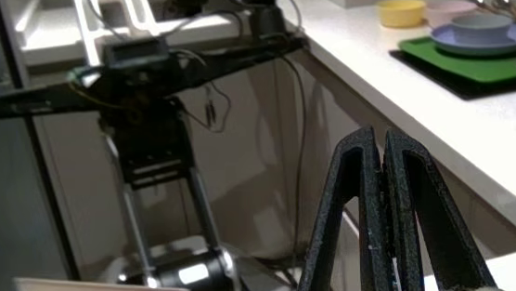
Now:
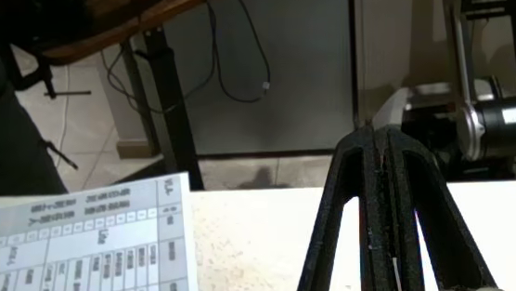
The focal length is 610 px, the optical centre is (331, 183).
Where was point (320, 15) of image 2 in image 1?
[17, 200]
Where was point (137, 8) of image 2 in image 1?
out of view
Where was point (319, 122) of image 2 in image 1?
out of view
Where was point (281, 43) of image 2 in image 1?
out of view
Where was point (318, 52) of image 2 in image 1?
[24, 237]
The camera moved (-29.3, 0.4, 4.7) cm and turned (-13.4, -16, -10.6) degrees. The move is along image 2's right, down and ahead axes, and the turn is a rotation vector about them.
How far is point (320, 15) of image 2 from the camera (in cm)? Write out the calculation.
In image 1: (17, 200)
Lens distortion: small
Corrected for the turn = (17, 200) rotated by (13.4, 16, 10.6) degrees = (218, 21)
Shift in x = 218 - 320 = -102 px
Pixels from centre = 218 - 331 = -113 px
Depth = (focal length * move right - pixels from centre * move ahead) / shift = (610 * (-29.3) - (-113) * 4.7) / (-102) = (-17873 - (-531.1)) / (-102) = -17341.9 / (-102) = 170.0 cm
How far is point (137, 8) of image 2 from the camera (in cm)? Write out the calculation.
In image 1: out of view, so can't triangulate
Depth ~ 90.6 cm
